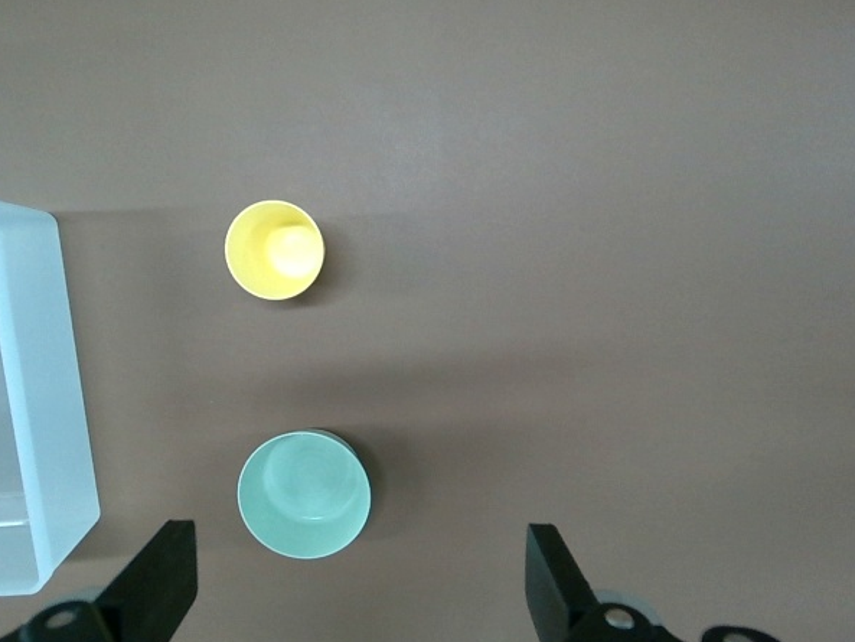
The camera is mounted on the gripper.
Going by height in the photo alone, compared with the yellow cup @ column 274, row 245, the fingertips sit lower.
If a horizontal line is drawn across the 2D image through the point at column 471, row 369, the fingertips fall below it.
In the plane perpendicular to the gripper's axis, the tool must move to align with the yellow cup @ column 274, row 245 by 10.4 cm left and 10.0 cm up.
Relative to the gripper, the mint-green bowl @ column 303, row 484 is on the left.
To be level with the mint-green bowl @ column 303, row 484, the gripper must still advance 37.8 cm.
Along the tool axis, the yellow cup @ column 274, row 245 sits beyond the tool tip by 35.5 cm.
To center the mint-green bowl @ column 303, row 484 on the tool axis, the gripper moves 8.5 cm left and 13.3 cm down.
